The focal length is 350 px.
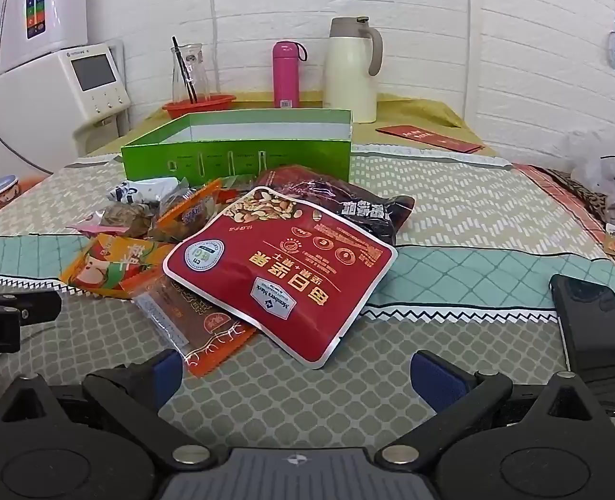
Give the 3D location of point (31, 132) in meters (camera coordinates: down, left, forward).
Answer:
(-0.330, 0.743, 0.714)

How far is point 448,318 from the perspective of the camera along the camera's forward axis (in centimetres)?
22.7

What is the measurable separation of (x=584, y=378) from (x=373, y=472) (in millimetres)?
200

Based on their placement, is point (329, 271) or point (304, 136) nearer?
point (329, 271)

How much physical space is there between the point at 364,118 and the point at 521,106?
1.536 ft

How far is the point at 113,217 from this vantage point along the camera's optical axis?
29.1 cm

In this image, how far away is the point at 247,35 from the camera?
2.605 feet

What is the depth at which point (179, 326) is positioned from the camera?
0.680 feet

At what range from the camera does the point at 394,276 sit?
0.875 feet

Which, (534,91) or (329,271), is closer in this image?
(329,271)

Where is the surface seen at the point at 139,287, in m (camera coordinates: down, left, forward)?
(0.025, 0.114, 0.224)

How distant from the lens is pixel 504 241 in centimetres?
31.5

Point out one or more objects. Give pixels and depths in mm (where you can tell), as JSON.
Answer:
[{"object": "open green box", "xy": [240, 154], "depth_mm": 373}, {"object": "black phone", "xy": [598, 340], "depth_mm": 186}, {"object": "clear-and-orange packet", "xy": [197, 321]}, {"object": "big red nut pouch", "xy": [287, 268], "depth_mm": 223}, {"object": "orange packet", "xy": [115, 264], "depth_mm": 243}, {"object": "dark red bag", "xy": [345, 197], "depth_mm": 309}]

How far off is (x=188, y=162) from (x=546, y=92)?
955mm

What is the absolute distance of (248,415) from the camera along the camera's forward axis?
16.6 centimetres

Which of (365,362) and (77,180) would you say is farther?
(77,180)

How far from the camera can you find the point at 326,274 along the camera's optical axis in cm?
22.6

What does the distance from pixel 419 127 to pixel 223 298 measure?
0.689 meters
